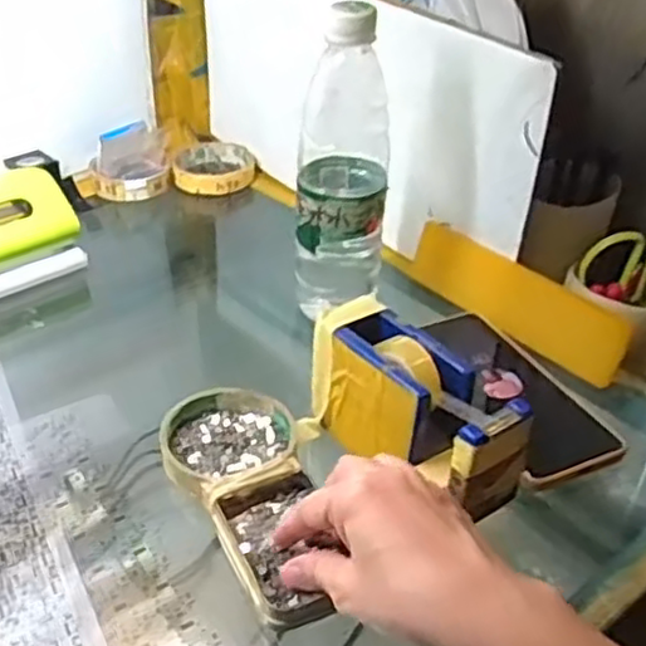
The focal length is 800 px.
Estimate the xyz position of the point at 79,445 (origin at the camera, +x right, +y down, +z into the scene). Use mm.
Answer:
(-159, 80, 508)

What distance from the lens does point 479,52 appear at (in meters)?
0.581

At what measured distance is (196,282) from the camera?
3.348 feet

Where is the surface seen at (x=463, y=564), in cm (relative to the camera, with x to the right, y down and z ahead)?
(5.9, 10.2, 34.0)

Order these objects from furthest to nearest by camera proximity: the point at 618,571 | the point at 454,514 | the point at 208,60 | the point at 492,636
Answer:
the point at 208,60 → the point at 618,571 → the point at 454,514 → the point at 492,636

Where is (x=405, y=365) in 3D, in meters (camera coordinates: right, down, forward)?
(0.045, 0.024, 0.455)

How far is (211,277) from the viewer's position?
39.79 inches

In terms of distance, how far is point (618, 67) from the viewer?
66.8 cm

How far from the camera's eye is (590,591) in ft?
1.468

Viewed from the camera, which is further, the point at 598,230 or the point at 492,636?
the point at 598,230

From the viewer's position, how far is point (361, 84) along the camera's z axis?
557mm

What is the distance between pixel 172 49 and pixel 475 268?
0.439 meters

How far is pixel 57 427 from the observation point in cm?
51.9

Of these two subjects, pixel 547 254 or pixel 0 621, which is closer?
pixel 0 621

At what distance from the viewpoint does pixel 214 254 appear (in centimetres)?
100.3

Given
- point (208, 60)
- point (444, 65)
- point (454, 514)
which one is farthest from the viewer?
point (208, 60)

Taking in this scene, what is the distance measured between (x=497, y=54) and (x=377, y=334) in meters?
0.217

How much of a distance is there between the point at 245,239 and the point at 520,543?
0.486 meters

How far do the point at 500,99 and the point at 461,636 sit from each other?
386mm

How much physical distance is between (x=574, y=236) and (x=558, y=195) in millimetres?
40

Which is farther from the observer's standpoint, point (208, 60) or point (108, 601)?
point (208, 60)

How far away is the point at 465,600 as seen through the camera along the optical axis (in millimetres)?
327

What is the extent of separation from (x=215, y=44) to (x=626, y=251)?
1.555 ft
